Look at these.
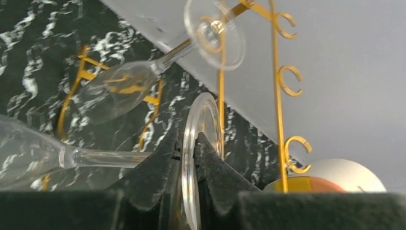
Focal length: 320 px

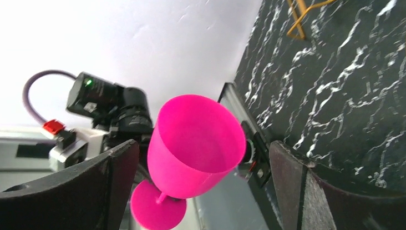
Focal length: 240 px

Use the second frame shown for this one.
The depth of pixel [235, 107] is 0.780 meters.
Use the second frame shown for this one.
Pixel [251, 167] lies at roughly 0.643 meters from the camera.
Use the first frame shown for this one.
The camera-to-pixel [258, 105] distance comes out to 0.798 meters.
